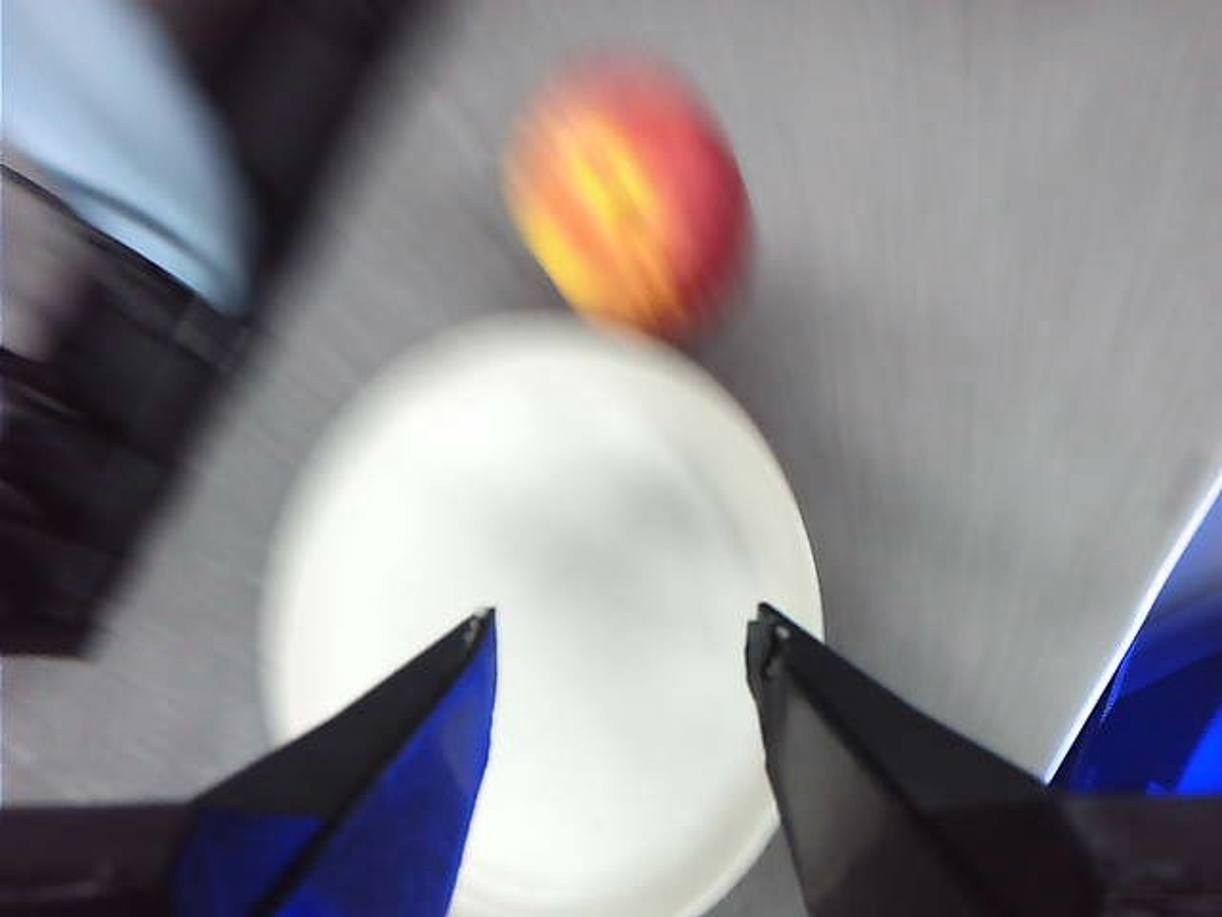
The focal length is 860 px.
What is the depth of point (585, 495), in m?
0.31
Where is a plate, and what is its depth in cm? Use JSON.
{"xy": [545, 575], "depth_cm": 31.5}
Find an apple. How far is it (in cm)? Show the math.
Pixel: (629, 191)
Edge pixels: (543, 266), (723, 137)
Span in the image = √((723 - 543)² + (266 - 137)²) = 221 px
Real span ≈ 6.8 cm
Depth = focal length × real span / span in the image = 860 × 6.8 / 221 = 26.5 cm
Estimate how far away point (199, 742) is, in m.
0.36
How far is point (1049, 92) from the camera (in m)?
0.28
